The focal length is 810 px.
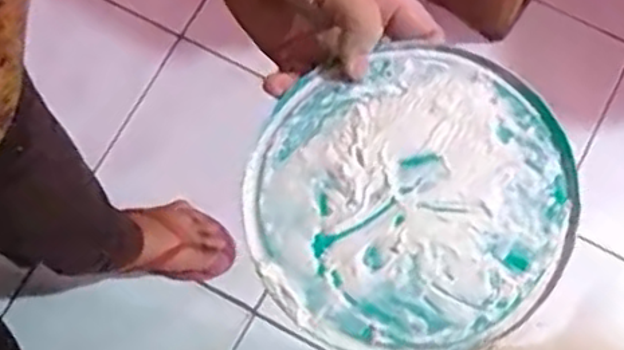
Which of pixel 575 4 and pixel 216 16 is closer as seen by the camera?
pixel 216 16

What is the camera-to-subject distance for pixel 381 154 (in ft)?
1.306

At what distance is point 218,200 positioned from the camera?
110.2 cm

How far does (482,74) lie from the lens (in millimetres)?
405

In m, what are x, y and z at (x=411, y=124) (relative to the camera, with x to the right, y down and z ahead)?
(0.049, -0.025, 0.400)

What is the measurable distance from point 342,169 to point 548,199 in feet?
0.326

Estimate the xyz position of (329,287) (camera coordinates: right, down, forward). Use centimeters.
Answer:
(0.8, 5.3, 38.3)

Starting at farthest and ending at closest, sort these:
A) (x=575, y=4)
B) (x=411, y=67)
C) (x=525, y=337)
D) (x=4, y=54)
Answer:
1. (x=575, y=4)
2. (x=525, y=337)
3. (x=411, y=67)
4. (x=4, y=54)

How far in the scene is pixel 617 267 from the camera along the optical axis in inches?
41.59

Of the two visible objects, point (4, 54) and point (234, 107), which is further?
point (234, 107)

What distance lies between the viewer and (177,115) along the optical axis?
113.3 cm

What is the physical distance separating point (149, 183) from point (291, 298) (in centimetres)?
73.5

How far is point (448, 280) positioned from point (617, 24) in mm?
1073

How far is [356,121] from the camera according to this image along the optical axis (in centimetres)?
40.6

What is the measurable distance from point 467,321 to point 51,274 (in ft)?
2.689

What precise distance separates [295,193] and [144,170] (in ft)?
2.374

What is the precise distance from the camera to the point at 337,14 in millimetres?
399

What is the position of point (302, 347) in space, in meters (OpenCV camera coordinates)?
(-0.012, 0.221, 1.039)

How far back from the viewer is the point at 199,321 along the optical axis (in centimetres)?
107.3

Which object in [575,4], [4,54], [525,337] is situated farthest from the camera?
[575,4]

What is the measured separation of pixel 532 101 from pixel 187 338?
0.762 metres

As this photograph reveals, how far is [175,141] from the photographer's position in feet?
3.672
